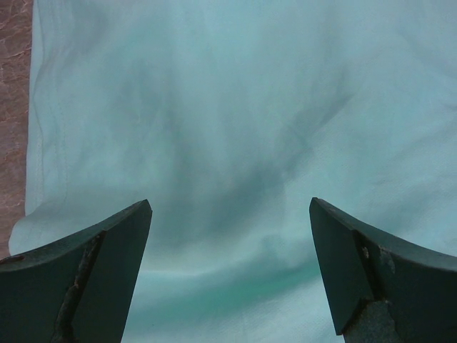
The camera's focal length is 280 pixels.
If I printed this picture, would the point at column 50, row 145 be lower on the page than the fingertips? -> no
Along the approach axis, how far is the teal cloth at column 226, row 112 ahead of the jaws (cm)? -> around 8.5 centimeters
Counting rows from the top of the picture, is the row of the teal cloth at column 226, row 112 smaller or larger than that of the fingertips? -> smaller
